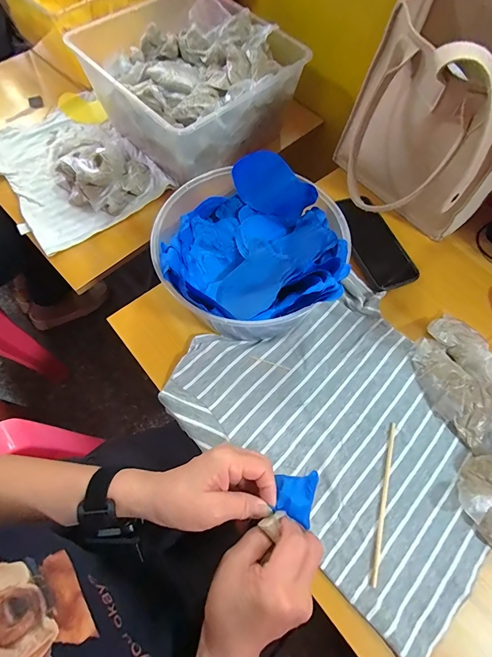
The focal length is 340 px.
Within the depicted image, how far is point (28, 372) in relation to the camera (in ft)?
3.17

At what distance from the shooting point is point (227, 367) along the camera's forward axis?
0.43 m

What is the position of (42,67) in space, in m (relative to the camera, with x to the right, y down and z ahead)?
(-0.486, -0.622, 0.805)

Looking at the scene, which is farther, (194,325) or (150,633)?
(194,325)

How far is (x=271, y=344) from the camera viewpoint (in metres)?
0.44

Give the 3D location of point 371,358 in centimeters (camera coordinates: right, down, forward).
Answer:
(16.4, 3.9, 44.1)

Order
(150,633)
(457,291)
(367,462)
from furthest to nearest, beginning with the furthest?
(457,291), (367,462), (150,633)

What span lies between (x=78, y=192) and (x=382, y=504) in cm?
64.3

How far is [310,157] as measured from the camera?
2.136ft

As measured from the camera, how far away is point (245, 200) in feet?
1.50

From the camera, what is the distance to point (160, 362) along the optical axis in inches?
17.47

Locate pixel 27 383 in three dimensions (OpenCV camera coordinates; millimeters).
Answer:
(-624, 156, 962)

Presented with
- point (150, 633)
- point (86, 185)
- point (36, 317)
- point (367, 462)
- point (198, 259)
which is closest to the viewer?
point (150, 633)

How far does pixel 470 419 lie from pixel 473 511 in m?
0.10

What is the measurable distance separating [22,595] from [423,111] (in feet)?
1.89

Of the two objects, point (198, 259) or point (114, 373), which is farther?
point (114, 373)

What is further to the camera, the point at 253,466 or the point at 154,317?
the point at 154,317

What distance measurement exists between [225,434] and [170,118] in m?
0.49

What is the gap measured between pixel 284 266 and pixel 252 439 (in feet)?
0.70

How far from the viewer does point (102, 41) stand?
1.973 feet

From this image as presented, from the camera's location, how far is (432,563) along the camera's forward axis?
35.1 centimetres

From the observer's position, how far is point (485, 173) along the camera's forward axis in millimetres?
409

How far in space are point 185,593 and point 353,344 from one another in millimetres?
360
